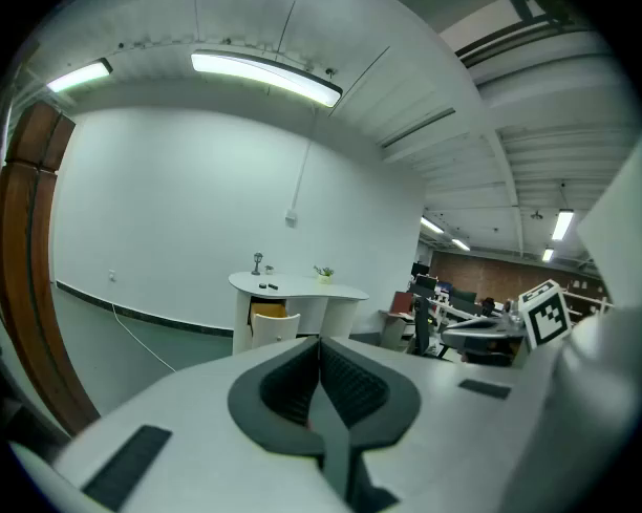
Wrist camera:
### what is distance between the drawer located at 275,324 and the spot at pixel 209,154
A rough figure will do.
5 feet

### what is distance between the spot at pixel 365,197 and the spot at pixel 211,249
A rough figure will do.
6 feet

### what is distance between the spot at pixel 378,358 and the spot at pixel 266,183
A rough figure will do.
5 feet

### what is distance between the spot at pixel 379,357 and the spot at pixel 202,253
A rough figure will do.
5 feet

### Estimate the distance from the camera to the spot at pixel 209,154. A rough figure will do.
4 feet

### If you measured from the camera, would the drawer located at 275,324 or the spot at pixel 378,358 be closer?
the spot at pixel 378,358

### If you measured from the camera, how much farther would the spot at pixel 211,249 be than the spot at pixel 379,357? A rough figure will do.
4 feet

